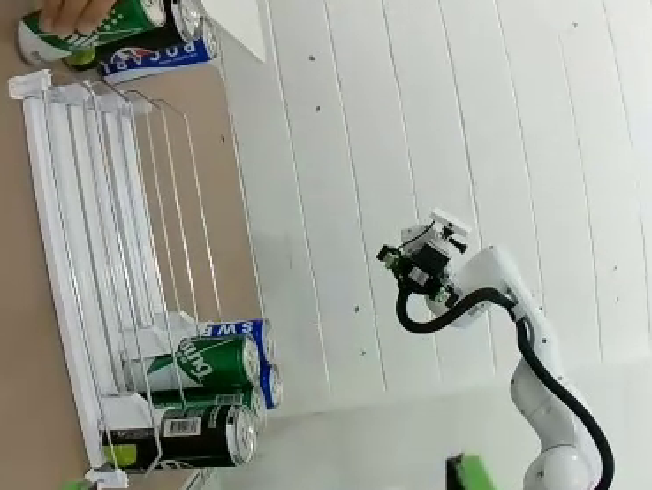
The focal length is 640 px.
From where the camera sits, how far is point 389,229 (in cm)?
207.5

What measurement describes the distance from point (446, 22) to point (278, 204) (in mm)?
823

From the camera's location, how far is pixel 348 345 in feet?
6.937

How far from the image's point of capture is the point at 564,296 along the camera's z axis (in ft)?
6.571

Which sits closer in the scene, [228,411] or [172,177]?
[228,411]

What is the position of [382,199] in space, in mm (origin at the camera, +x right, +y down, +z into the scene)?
(184, -150, 2073)

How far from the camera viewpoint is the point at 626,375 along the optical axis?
196.5 centimetres

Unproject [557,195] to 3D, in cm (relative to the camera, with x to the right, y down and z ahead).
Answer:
(75.2, -16.6, 199.3)

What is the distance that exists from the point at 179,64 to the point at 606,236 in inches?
66.91

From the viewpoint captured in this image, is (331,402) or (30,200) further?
(331,402)

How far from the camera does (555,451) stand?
991 millimetres

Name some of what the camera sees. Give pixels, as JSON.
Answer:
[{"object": "black cable", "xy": [601, 453]}]

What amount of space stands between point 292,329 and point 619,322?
1104 mm

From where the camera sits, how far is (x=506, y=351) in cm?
204.0

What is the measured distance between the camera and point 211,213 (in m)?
1.011

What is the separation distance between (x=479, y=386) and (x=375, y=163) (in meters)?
0.811

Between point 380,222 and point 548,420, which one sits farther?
point 380,222

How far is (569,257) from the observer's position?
1996 mm
